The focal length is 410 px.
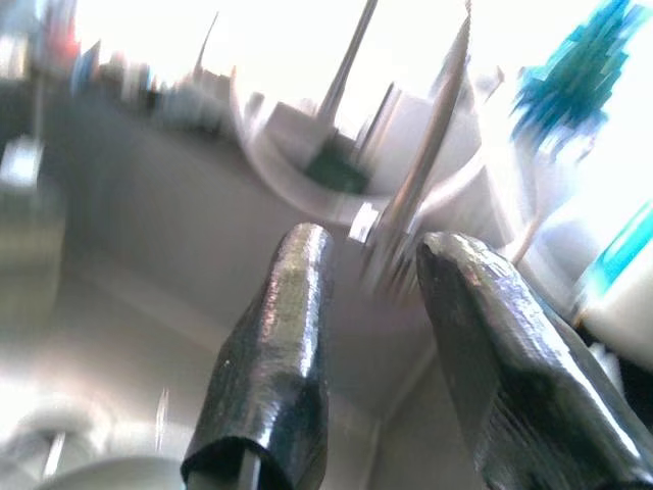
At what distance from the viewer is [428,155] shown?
0.246 m

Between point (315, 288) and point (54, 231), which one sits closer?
point (315, 288)

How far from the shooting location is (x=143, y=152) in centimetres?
44.9

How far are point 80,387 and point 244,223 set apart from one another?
0.756ft

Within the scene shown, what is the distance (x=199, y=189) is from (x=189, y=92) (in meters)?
0.108

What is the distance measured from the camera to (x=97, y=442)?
1.209 feet

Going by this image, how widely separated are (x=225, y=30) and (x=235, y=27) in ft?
0.033

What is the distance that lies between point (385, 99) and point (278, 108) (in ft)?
0.338

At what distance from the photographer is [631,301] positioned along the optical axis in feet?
0.935

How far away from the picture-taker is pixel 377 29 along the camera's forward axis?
0.369 metres

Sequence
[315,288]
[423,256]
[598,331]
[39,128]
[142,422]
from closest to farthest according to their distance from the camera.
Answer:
1. [315,288]
2. [423,256]
3. [598,331]
4. [142,422]
5. [39,128]

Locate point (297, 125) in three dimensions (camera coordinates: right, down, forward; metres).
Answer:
(-0.034, -0.121, 0.410)

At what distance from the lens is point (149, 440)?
15.28 inches

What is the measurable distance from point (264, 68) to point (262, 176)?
4.43 inches

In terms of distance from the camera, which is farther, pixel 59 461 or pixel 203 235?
pixel 203 235

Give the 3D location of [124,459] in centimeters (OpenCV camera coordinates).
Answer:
(-18.5, 19.1, 36.3)

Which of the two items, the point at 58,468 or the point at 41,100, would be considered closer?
the point at 58,468

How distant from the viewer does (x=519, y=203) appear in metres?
0.310

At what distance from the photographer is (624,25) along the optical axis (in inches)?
9.20

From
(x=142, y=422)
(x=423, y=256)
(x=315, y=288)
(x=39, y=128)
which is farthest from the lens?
(x=39, y=128)

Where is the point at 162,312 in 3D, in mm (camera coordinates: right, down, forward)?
(-215, 86, 519)

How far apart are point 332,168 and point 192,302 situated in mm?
239

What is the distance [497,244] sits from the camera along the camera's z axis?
14.00 inches
